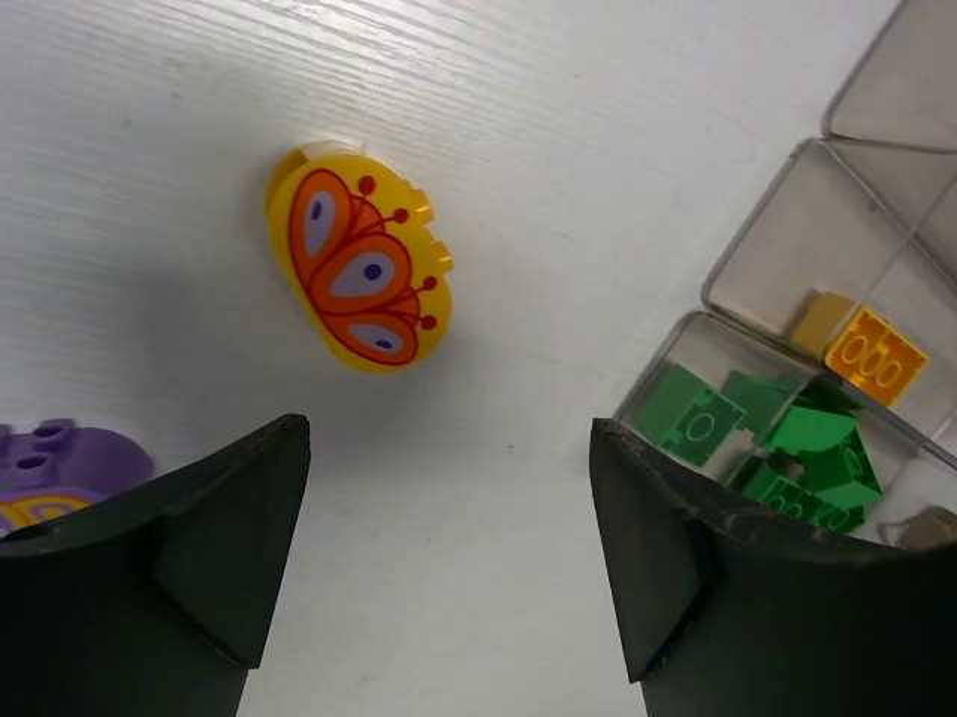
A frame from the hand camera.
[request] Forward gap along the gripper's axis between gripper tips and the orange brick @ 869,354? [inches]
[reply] 3.4 inches
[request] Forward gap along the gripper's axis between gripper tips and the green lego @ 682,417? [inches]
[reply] 1.9 inches
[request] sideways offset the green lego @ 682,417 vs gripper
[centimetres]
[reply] right: 8.9 centimetres
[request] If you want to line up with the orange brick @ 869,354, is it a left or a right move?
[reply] right
